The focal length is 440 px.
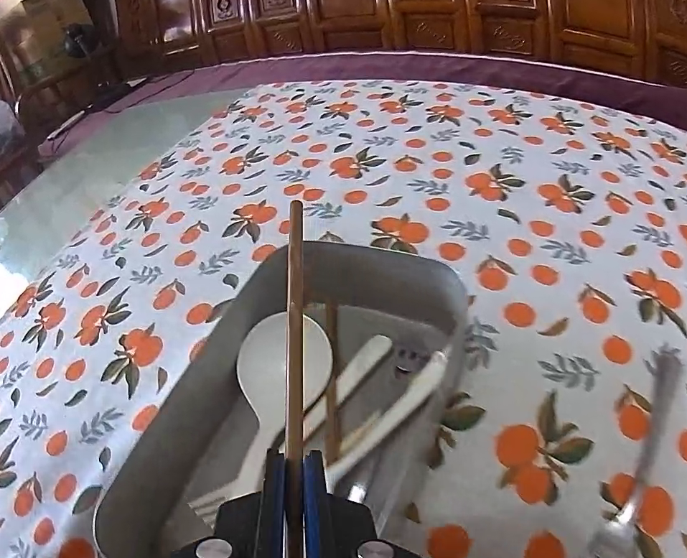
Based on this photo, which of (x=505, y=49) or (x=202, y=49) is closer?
(x=505, y=49)

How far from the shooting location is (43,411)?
0.276 meters

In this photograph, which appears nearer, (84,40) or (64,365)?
(64,365)

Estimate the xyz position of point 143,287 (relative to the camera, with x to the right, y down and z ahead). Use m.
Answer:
(-0.173, 0.003, 0.360)

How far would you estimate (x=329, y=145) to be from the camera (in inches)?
19.20

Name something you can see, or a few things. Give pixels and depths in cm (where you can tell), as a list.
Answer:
- white spoon [275,350]
- brown chopstick [294,317]
- grey metal tray [181,440]: 21.0 cm
- metal fork [630,505]: 17.1 cm

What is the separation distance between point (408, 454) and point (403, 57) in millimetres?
1124

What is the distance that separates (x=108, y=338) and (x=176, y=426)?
159 millimetres

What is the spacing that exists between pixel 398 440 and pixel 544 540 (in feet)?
0.311

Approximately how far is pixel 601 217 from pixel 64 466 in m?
0.461

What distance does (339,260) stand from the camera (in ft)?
0.887

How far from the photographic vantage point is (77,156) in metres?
0.719

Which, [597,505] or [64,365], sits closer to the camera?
[597,505]

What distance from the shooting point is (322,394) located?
0.237 metres

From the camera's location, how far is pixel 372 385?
0.814 ft

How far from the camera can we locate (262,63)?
4.235 ft

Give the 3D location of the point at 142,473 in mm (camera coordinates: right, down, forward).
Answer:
(-97, 93, 183)

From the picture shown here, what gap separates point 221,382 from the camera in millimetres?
239
